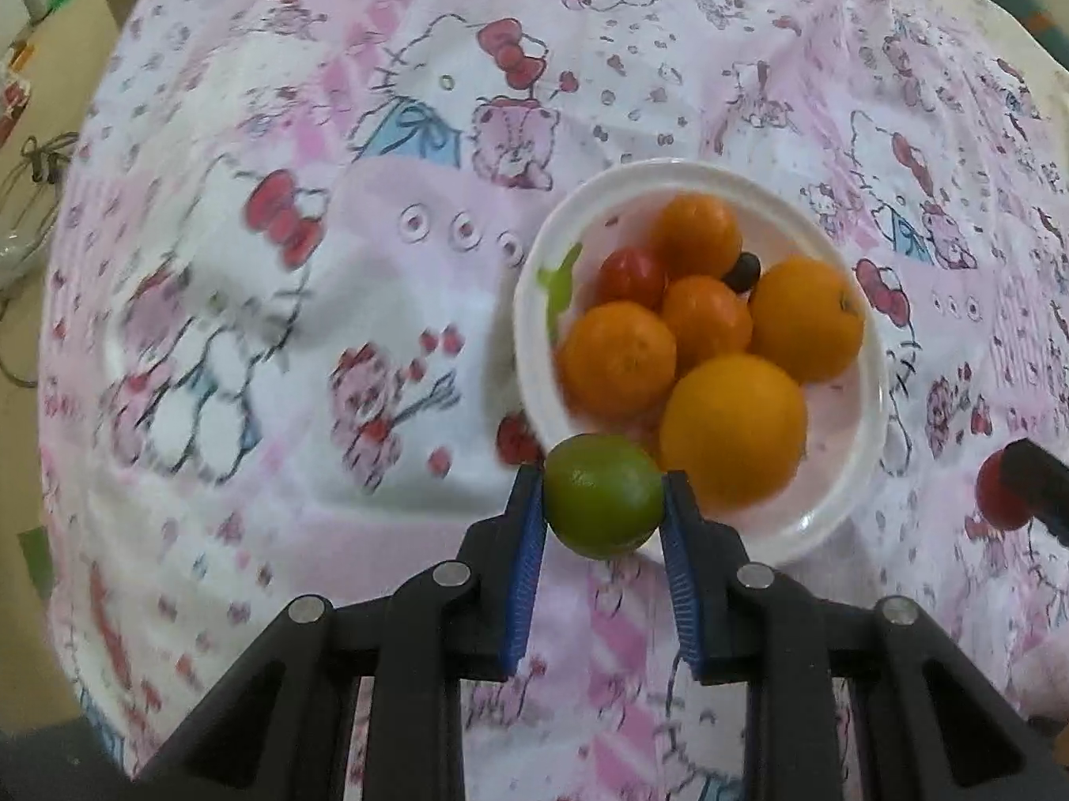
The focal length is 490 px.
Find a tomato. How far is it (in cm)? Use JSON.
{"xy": [630, 275], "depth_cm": 20.4}
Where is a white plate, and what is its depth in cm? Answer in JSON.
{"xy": [613, 211], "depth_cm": 22.2}
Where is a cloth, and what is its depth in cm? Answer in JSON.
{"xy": [367, 72], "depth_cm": 20.3}
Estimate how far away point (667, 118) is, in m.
0.25
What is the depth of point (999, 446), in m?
0.27
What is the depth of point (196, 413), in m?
0.14
